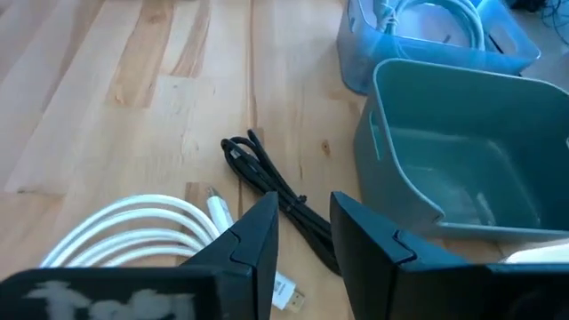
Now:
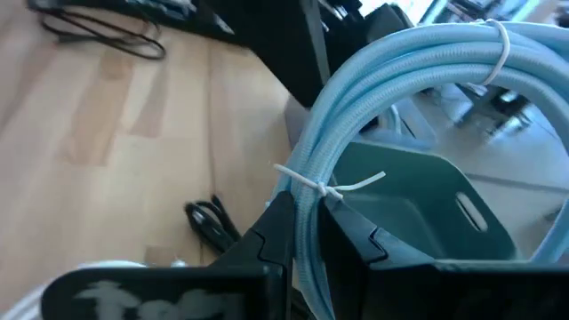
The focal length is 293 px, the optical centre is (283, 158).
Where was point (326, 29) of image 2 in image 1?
out of view
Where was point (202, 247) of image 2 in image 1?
[240, 184]
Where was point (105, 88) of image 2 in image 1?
[147, 31]
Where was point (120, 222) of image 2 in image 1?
[162, 160]
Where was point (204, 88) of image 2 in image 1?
[247, 21]
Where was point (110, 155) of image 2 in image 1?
[152, 96]
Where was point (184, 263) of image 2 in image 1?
[221, 203]
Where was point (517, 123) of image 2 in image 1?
out of view
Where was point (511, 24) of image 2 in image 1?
out of view
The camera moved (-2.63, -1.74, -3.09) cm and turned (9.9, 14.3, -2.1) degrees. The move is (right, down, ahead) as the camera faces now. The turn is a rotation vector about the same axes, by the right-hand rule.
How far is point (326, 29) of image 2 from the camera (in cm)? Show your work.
In image 1: out of view, so can't triangulate
Depth by eye ≈ 17.9 cm
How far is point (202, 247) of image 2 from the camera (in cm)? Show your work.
In image 1: (240, 184)
Lens distortion: small
Without the rotation = (240, 184) rotated by (-9.9, -14.3, 2.1) degrees = (156, 237)
Shift in x = 156 - 202 = -46 px
Pixels from centre = 156 - 283 = -127 px
Depth = (focal length * move right - pixels from centre * move ahead) / shift = (293 * (-2.63) - (-127) * (-3.09)) / (-46) = (-770.59 - 392.43) / (-46) = -1163.02 / (-46) = 25.3 cm
